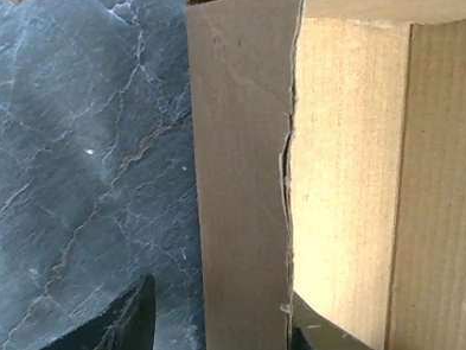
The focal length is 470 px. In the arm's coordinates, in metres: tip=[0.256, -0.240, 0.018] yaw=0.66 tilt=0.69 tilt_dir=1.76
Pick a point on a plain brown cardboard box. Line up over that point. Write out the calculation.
Plain brown cardboard box: pixel (389, 106)
Going straight down, the gripper lands at: (206, 287)
Error right in the picture ~ 0.066 m
Error up in the picture ~ 0.056 m
Picture right, in the arm's axes = (cos(yaw), sin(yaw)) = (cos(0.66), sin(0.66)) = (0.790, 0.613)
Picture up, in the arm's axes = (-sin(yaw), cos(yaw)) = (-0.613, 0.790)
Move = error right * picture right + error up * picture up = 0.066 * (0.790, 0.613) + 0.056 * (-0.613, 0.790) = (0.018, 0.085) m
Target = tip + move = (0.256, -0.240) + (0.018, 0.085) = (0.274, -0.155) m
Distance to move = sqrt(0.018**2 + 0.085**2) = 0.087 m
Already lined up (within 0.02 m)? 0.087 >= 0.02, so no
